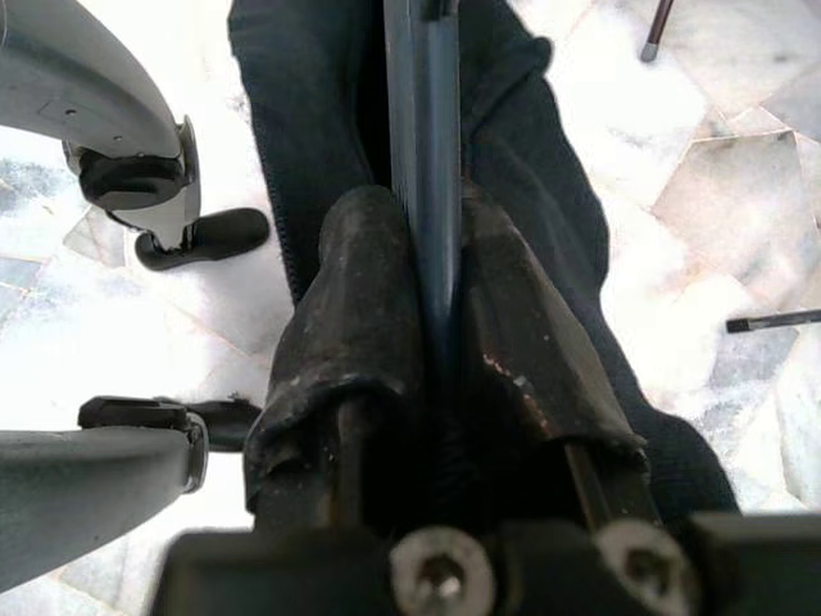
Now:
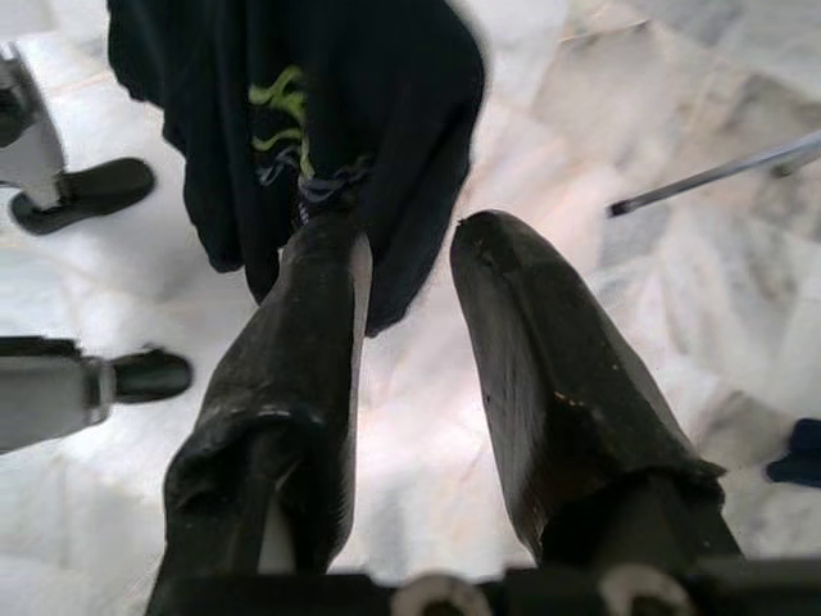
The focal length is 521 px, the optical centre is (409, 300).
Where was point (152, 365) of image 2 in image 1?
[237, 416]
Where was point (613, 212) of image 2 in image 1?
[731, 328]
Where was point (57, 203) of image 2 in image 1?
[179, 245]
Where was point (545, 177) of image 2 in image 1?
[660, 281]
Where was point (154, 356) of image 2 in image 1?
[239, 406]
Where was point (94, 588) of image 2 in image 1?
out of view
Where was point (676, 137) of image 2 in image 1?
[811, 257]
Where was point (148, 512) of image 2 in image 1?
hidden
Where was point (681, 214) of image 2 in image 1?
[808, 342]
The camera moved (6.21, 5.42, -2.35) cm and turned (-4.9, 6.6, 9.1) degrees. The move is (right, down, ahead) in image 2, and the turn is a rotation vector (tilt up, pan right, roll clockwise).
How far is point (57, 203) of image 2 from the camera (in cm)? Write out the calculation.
Same point in image 1: (179, 245)
Lens distortion: small
Without the rotation = (179, 245) rotated by (4.9, -6.6, -9.1) degrees = (90, 240)
Shift in y = 240 − 203 = 37 px
Pixels from centre = 240 − 300 = -60 px
Depth = (focal length × move down − pixels from centre × move ahead) / shift = (521 × 5.42 − (-60) × (-2.35)) / 37 = (2823.82 − 141) / 37 = 2682.82 / 37 = 72.5 cm
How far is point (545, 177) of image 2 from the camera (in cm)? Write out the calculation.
Same point in image 1: (660, 281)
Lens distortion: small
Without the rotation = (660, 281) rotated by (4.9, -6.6, -9.1) degrees = (583, 205)
Shift in x = 583 − 545 = 38 px
Pixels from centre = 583 − 409 = 174 px
Depth = (focal length × move right − pixels from centre × move ahead) / shift = (521 × 6.21 − 174 × (-2.35)) / 38 = (3235.41 − (-408.9)) / 38 = 3644.31 / 38 = 95.9 cm
